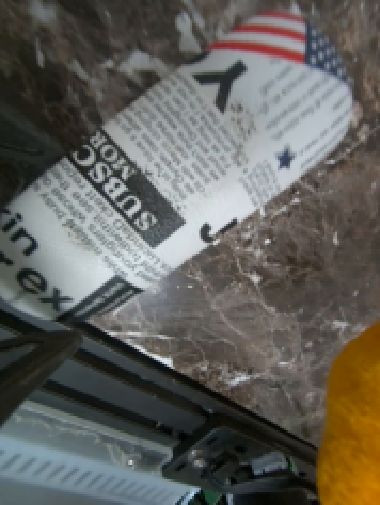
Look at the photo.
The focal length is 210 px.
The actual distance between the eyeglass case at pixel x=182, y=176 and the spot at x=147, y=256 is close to 0.033 metres.
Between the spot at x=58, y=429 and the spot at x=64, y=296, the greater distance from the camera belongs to the spot at x=58, y=429.
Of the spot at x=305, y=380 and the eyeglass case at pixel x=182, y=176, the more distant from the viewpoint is the spot at x=305, y=380.
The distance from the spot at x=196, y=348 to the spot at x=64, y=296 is 0.104 metres.
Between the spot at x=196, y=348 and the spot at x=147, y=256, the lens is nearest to the spot at x=147, y=256.
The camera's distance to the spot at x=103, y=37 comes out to 0.085 metres.
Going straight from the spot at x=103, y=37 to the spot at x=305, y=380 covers 0.273 metres.
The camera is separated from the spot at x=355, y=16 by 0.101 metres.
